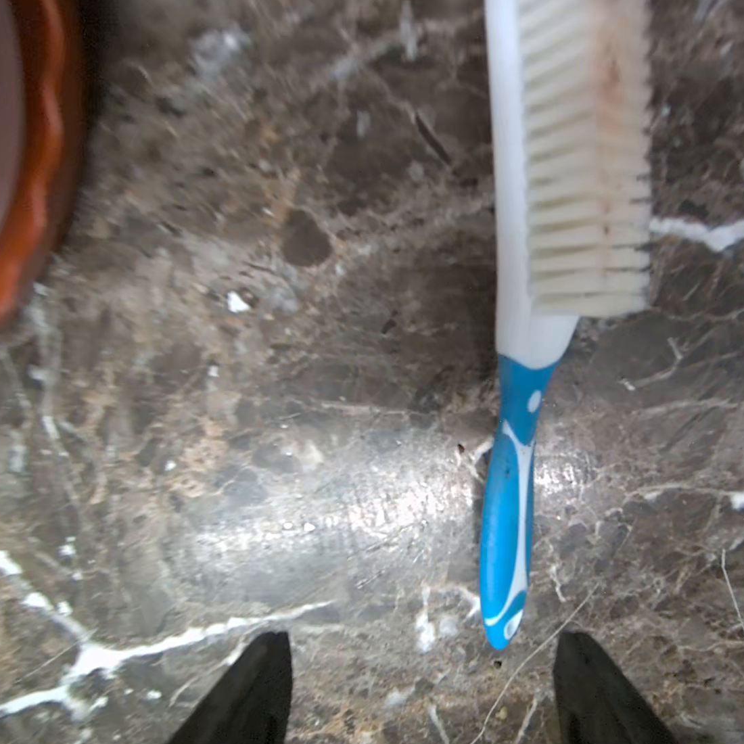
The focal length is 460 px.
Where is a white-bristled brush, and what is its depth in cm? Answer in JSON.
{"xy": [565, 22], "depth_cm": 12.3}
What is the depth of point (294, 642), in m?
0.18
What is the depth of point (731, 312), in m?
0.15
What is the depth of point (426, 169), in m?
0.14
